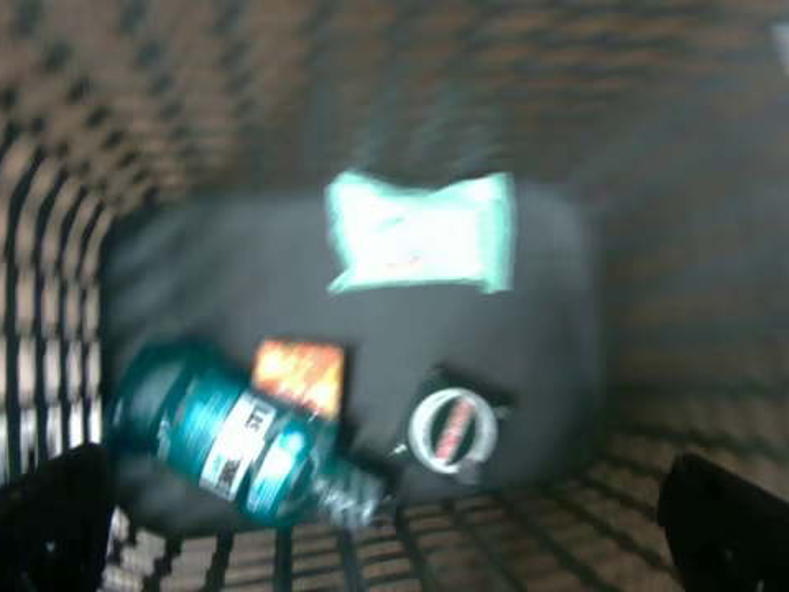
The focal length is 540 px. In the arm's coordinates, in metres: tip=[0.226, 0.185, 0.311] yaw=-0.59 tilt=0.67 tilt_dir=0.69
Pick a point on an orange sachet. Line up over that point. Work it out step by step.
Orange sachet: pixel (301, 377)
Going straight down, the gripper lands at: (309, 419)
Offset right in the picture ≈ -0.005 m
Offset up in the picture ≈ 0.026 m
Picture right, in the arm's axes = (cos(yaw), sin(yaw)) = (cos(-0.59), sin(-0.59)) = (0.831, -0.556)
Picture up, in the arm's axes = (-sin(yaw), cos(yaw)) = (0.556, 0.831)
Move = offset right × picture right + offset up × picture up = -0.005 × (0.831, -0.556) + 0.026 × (0.556, 0.831) = (0.010, 0.024) m
Target = tip + move = (0.226, 0.185) + (0.010, 0.024) = (0.236, 0.209) m
Distance to move = √(0.010² + 0.024²) = 0.026 m
Lined up already (within 0.02 m)? 0.026 ≥ 0.02, so no
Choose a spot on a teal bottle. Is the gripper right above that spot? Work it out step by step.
Teal bottle: pixel (224, 434)
Going straight down, the gripper lands at: (309, 419)
Offset right in the picture ≈ -0.050 m
Offset up in the picture ≈ -0.010 m
Picture right, in the arm's axes = (cos(yaw), sin(yaw)) = (cos(-0.59), sin(-0.59)) = (0.831, -0.556)
Picture up, in the arm's axes = (-sin(yaw), cos(yaw)) = (0.556, 0.831)
Move = offset right × picture right + offset up × picture up = -0.050 × (0.831, -0.556) + (-0.010) × (0.556, 0.831) = (-0.047, 0.019) m
Target = tip + move = (0.226, 0.185) + (-0.047, 0.019) = (0.179, 0.204) m
Distance to move = √((-0.047)² + 0.019²) = 0.051 m
Lined up (within 0.02 m)? 0.051 ≥ 0.02, so no
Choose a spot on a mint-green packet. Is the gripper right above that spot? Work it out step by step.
Mint-green packet: pixel (421, 232)
Going straight down, the gripper lands at: (309, 419)
Offset right in the picture ≈ 0.075 m
Offset up in the picture ≈ 0.131 m
Picture right, in the arm's axes = (cos(yaw), sin(yaw)) = (cos(-0.59), sin(-0.59)) = (0.831, -0.556)
Picture up, in the arm's axes = (-sin(yaw), cos(yaw)) = (0.556, 0.831)
Move = offset right × picture right + offset up × picture up = 0.075 × (0.831, -0.556) + 0.131 × (0.556, 0.831) = (0.135, 0.067) m
Target = tip + move = (0.226, 0.185) + (0.135, 0.067) = (0.361, 0.252) m
Distance to move = √(0.135² + 0.067²) = 0.151 m
Lined up (within 0.02 m)? 0.151 ≥ 0.02, so no
